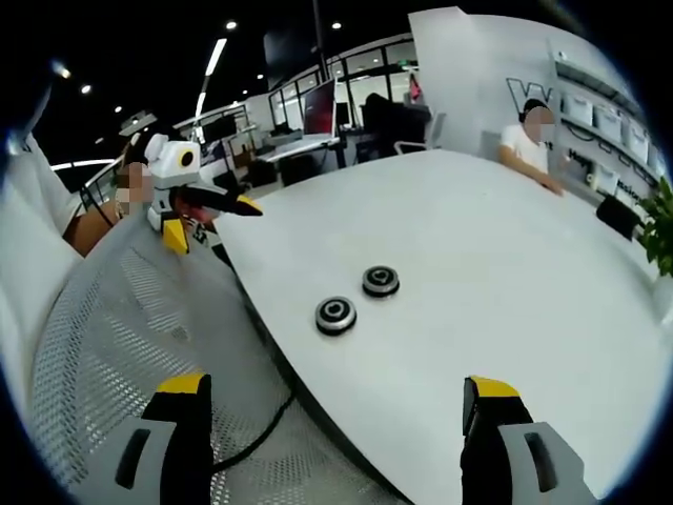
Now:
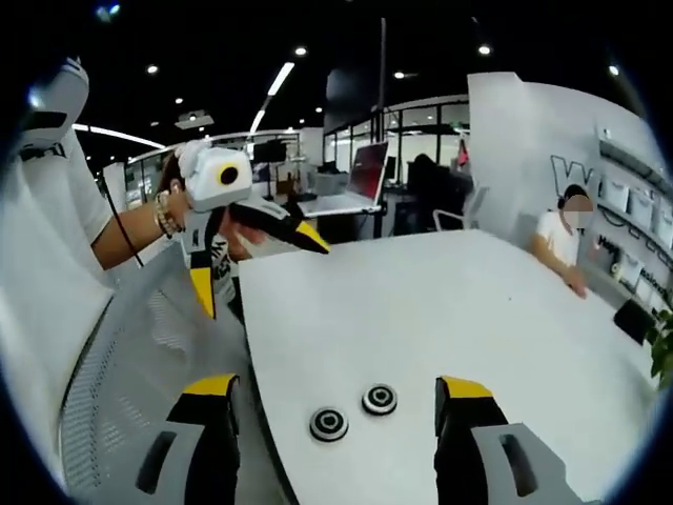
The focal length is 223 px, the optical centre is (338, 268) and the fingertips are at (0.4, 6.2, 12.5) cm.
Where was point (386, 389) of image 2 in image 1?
[385, 269]
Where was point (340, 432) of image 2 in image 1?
[349, 319]
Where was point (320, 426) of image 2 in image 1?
[326, 316]
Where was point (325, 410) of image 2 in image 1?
[328, 301]
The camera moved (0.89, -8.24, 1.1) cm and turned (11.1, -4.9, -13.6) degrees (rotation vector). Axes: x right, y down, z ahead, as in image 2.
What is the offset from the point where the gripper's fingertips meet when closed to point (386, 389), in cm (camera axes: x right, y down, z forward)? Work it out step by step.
Same point in image 1: (385, 269)
Lens distortion: too large to triangulate
Depth by eye ≈ 23.9 cm
Right of the camera ≈ 5.8 cm
Down from the camera ≈ 14.8 cm
Offset = (right, down, depth) − fingertips = (5.8, 14.8, 23.9) − (0.4, 6.2, 12.5) = (5.4, 8.6, 11.4) cm
Between the fingers? no
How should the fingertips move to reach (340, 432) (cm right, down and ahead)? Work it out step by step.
Same point in image 1: (349, 319)
Lens distortion: too large to triangulate
Depth by eye ≈ 19.3 cm
Right of the camera ≈ 0.2 cm
Down from the camera ≈ 17.7 cm
Offset = (right, down, depth) − fingertips = (0.2, 17.7, 19.3) − (0.4, 6.2, 12.5) = (-0.2, 11.5, 6.8) cm
Between the fingers? no
